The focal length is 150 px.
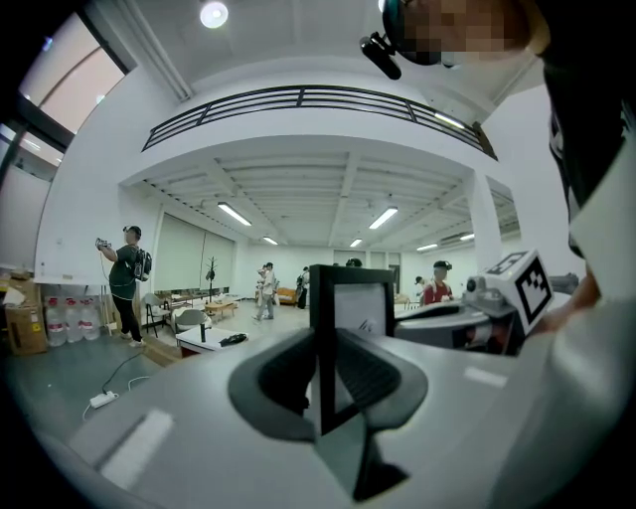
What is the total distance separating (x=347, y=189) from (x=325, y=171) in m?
0.48

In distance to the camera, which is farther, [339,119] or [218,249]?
[218,249]

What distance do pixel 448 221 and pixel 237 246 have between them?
727.0 cm

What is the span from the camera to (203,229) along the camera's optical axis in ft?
12.63

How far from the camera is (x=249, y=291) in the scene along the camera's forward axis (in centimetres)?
555.8

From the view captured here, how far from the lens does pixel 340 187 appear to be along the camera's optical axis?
7.945ft

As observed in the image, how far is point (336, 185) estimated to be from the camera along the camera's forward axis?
2.37 metres

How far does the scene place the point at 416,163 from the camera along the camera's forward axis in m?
1.35

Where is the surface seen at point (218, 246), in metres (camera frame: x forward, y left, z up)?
(4.642, 3.662, 0.321)

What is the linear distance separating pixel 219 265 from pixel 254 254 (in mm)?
1475

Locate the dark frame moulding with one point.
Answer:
(322, 306)

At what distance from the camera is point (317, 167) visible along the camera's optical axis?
1931 mm

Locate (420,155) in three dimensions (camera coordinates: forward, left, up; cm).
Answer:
(122.2, -101.1, 103.1)

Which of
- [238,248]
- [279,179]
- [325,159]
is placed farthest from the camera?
[238,248]

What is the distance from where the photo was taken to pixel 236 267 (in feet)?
17.81

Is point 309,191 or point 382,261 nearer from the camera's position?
point 309,191

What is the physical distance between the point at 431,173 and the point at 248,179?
2.84 metres

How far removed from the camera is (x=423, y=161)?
1298 millimetres
